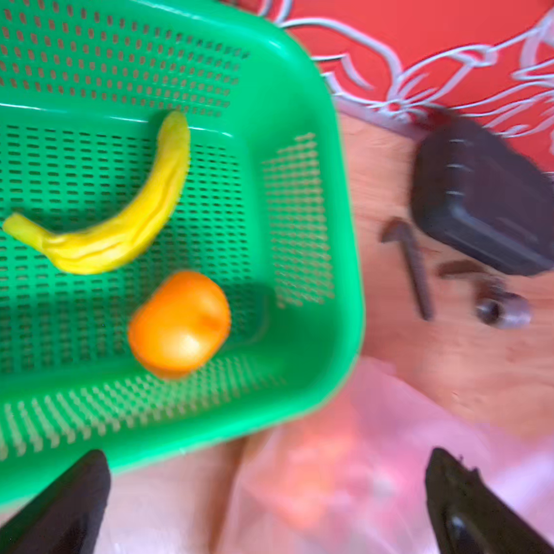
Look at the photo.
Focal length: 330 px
Prompt: Scanning the gripper right-to-left across the camera view, does it line up with the yellow banana at pixel (x=90, y=251) before or after crossing where it is now?
Response: after

Prompt: With respect to the yellow banana at pixel (x=90, y=251), does a leftward slide of the gripper in the camera image move it toward it or away from it?
Response: toward it

